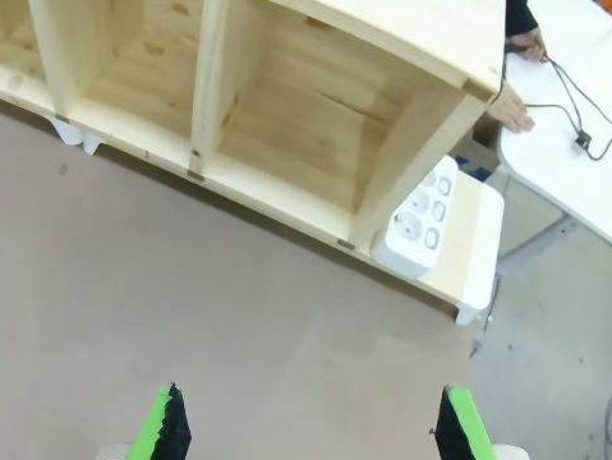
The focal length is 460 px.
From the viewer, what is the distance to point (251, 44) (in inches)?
17.57

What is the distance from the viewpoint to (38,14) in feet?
1.200

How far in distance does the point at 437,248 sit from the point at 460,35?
279mm

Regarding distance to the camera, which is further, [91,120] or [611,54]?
[611,54]

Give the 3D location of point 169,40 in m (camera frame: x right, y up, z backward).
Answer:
(-0.184, 0.263, -0.580)

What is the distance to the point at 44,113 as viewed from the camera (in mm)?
508

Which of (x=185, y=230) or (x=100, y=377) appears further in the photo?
(x=185, y=230)

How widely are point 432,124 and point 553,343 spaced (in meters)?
1.776

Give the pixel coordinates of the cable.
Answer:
(575, 104)

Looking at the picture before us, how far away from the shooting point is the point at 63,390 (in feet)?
1.422

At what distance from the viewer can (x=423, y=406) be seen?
53.6cm

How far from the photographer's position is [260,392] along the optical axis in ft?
1.618

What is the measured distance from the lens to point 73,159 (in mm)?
553

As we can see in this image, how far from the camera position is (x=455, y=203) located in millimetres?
619

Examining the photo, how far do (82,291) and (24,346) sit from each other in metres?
0.094

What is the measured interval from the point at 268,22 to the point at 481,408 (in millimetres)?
1523

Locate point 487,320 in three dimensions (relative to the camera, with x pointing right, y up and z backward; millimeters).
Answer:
(720, -346, -1708)

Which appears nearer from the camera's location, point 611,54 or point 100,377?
point 100,377
